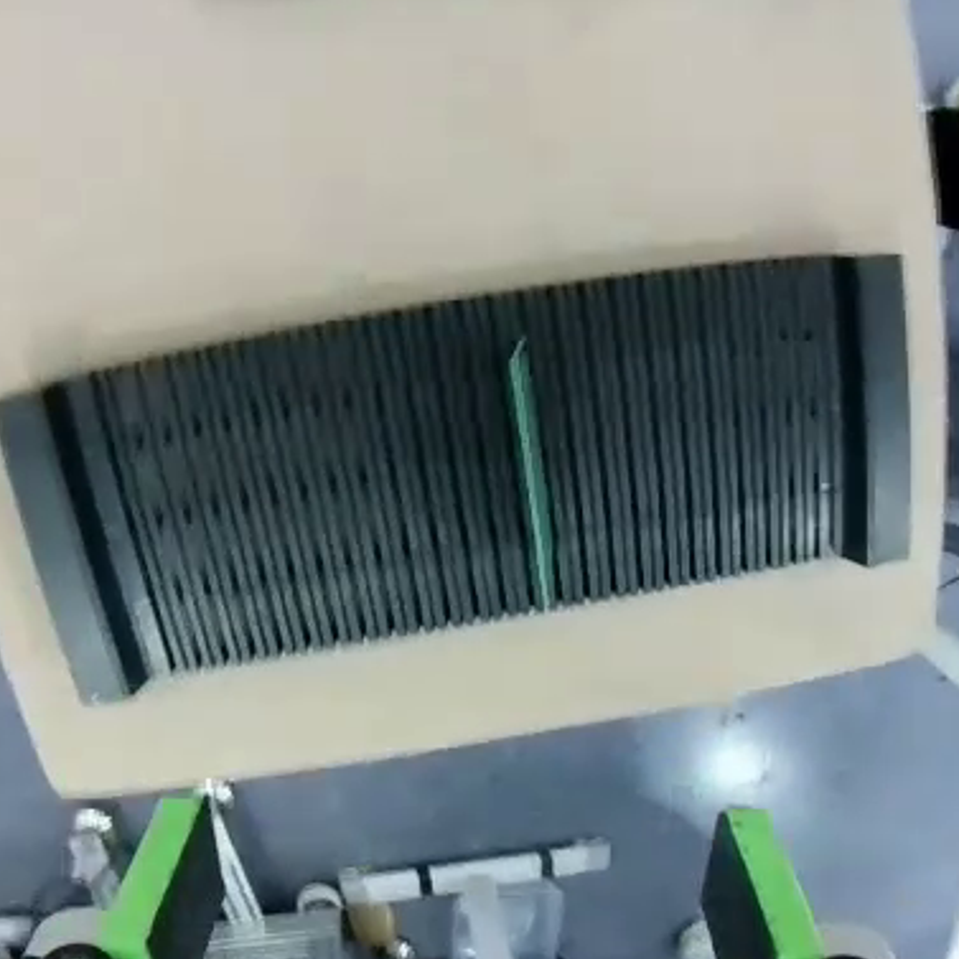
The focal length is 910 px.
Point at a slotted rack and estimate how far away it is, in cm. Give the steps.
Pixel: (273, 520)
Edge pixels: (440, 303), (496, 619)
Size in the image = sqrt((496 - 440)^2 + (619 - 303)^2) = 321 px
True size ≈ 17.6 cm
Distance from the camera = focal length * true size / size in the image = 910 * 17.6 / 321 = 49.9 cm
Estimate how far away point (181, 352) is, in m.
0.456
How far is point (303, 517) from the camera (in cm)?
47.8
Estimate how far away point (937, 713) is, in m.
1.744
